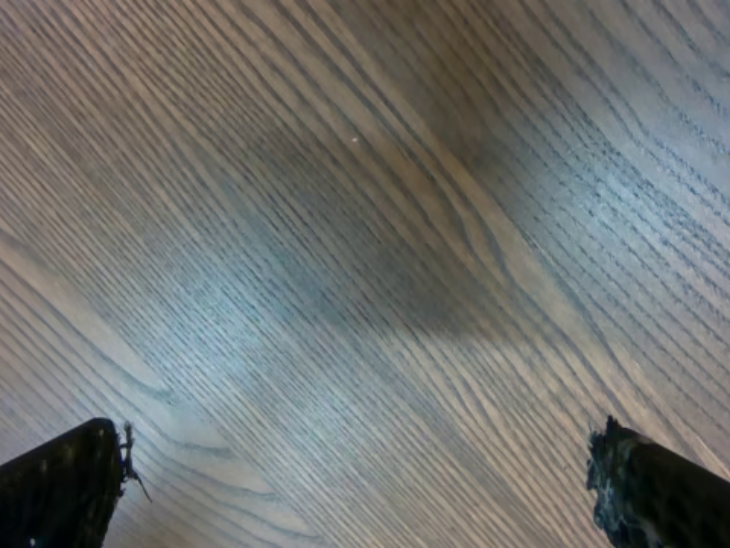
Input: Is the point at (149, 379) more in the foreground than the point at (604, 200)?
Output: No.
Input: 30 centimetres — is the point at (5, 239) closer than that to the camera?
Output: Yes.
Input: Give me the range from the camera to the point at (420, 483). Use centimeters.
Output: 21.8 centimetres.
